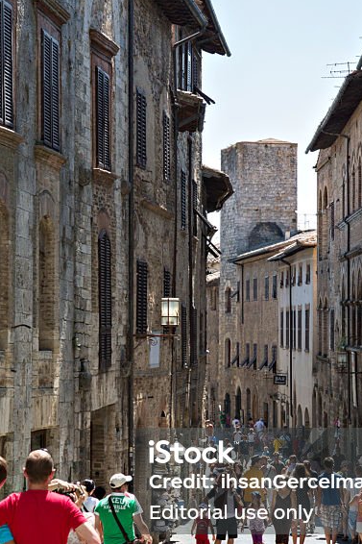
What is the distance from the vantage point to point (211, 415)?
67795 millimetres

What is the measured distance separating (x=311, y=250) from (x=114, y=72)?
32.7 metres

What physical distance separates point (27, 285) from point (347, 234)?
87.9 ft

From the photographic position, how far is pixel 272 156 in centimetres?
7015

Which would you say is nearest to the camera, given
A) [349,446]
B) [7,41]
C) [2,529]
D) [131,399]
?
[2,529]

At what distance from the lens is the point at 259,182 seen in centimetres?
7004

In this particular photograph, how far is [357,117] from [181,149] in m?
10.6

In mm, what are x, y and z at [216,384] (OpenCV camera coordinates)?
(2249, 7144, 77324)

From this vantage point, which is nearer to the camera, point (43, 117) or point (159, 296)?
point (43, 117)

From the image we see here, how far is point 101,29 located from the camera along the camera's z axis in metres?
19.9

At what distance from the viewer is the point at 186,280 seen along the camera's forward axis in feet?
100

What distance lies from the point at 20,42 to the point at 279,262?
4547cm

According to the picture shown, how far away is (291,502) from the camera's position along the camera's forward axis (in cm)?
1780

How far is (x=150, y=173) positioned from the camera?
24.4 meters

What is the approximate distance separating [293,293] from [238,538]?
1333 inches

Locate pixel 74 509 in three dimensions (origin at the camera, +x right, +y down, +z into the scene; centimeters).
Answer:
(-55, 123, 630)

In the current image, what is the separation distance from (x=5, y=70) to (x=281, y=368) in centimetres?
4698

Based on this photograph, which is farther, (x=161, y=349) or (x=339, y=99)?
(x=339, y=99)

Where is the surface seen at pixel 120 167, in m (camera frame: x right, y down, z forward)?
(-1.06, -1.82, 21.54)

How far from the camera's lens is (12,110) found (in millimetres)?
14484

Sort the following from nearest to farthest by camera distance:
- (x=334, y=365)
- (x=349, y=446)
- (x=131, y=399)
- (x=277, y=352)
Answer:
(x=131, y=399) → (x=349, y=446) → (x=334, y=365) → (x=277, y=352)

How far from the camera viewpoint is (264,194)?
7007 centimetres

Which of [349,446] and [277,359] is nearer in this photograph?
[349,446]
